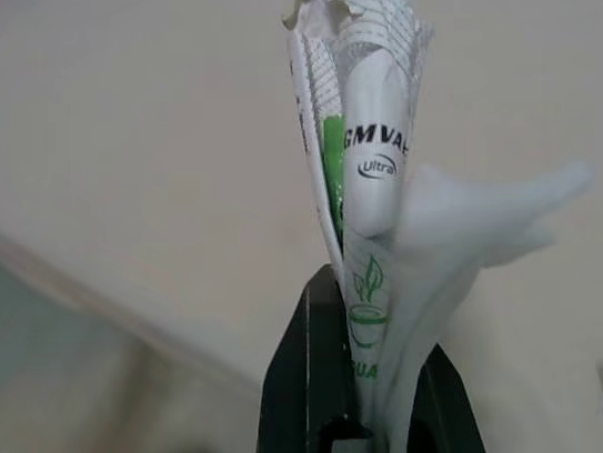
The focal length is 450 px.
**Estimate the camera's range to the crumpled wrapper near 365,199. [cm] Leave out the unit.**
7.0

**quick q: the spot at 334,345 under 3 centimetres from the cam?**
nope

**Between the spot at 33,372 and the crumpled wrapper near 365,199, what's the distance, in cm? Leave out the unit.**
102.2

